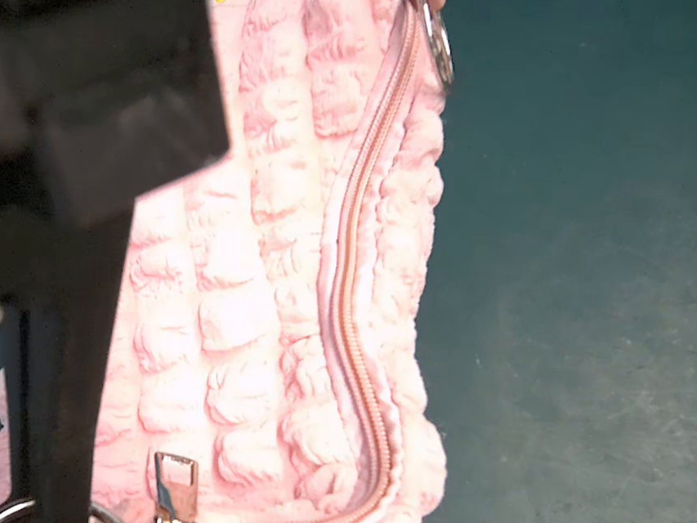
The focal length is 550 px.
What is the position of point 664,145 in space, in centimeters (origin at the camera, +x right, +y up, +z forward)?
(11.9, 4.0, 28.1)

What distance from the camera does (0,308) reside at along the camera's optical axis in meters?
0.056

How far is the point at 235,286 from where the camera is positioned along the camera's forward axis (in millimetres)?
157

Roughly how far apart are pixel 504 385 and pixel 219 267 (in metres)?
0.131

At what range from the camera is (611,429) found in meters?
0.230

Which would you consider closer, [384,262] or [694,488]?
[384,262]

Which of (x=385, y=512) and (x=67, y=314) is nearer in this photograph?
(x=67, y=314)

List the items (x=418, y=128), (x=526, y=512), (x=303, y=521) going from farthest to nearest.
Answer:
(x=526, y=512) > (x=418, y=128) > (x=303, y=521)

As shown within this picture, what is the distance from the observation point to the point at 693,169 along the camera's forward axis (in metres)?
0.276

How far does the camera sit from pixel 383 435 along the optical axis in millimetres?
142

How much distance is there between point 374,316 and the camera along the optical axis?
158mm

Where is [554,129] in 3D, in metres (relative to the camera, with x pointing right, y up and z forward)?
(0.082, 0.050, 0.287)

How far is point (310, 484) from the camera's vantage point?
13.8 centimetres

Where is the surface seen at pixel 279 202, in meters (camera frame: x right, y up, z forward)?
(-0.022, 0.016, 0.169)

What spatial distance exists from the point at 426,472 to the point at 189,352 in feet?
0.221

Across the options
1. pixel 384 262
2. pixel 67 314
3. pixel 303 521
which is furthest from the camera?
pixel 384 262

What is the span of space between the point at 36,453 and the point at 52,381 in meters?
0.015

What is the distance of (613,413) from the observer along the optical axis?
23.2 centimetres

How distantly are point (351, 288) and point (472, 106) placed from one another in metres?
0.162

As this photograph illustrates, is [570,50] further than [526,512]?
Yes

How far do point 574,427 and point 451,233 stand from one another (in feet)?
0.285

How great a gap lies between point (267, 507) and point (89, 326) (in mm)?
85

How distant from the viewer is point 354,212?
170 mm
